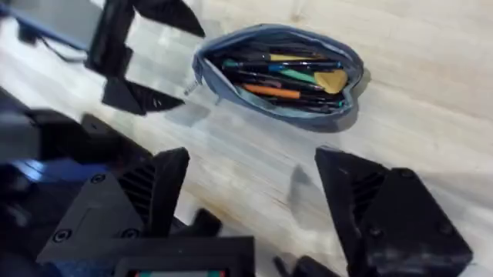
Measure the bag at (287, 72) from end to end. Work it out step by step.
Physical size ~ 19.2 cm
Edges: (203, 46), (350, 93)
Size in pixels = sqrt((350 - 203)**2 + (93 - 46)**2) = 154 px
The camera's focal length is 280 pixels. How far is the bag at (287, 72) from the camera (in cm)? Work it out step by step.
Distance = focal length * physical size / size in pixels = 280 * 19.2 / 154 = 34.9 cm
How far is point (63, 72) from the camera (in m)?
0.63
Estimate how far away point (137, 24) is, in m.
0.54
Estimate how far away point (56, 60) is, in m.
0.64
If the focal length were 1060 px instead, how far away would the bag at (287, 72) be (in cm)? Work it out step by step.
Distance = focal length * physical size / size in pixels = 1060 * 19.2 / 154 = 132.2 cm
